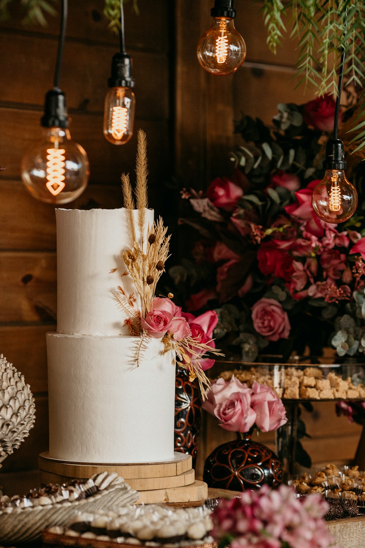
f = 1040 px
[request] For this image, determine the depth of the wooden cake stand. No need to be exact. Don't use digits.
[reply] Five feet.
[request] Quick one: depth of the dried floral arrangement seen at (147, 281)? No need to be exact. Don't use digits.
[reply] Five feet.
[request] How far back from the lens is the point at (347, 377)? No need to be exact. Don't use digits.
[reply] Six feet.
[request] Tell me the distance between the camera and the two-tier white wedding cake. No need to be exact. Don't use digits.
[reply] Five feet.
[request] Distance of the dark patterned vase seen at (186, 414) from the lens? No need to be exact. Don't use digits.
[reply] Six feet.
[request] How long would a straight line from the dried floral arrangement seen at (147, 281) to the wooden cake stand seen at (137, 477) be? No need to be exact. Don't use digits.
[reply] One foot.
